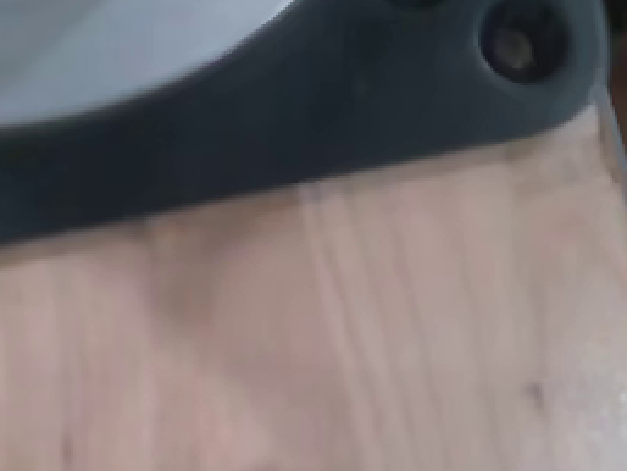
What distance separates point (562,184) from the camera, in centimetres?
Approx. 20.0 cm
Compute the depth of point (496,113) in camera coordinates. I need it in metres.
Approx. 0.194 m
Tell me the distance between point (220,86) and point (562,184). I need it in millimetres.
Approx. 48 mm
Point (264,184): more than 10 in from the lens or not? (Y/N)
N
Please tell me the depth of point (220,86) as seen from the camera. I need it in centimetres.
Approx. 18.8 cm
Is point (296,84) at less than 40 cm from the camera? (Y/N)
Y
